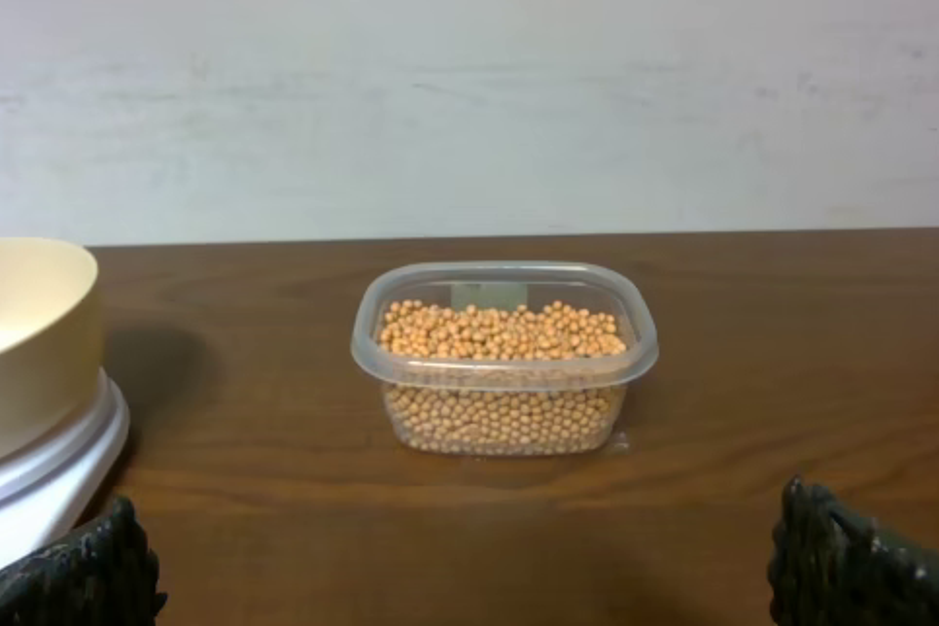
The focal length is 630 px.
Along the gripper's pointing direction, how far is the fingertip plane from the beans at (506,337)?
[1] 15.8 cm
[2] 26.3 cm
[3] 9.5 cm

[2]

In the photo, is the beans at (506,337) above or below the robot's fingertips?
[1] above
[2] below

[1]

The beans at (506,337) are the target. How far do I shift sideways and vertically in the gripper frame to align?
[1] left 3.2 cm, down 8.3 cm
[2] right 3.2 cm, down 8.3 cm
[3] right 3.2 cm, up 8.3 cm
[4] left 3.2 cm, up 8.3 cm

[2]

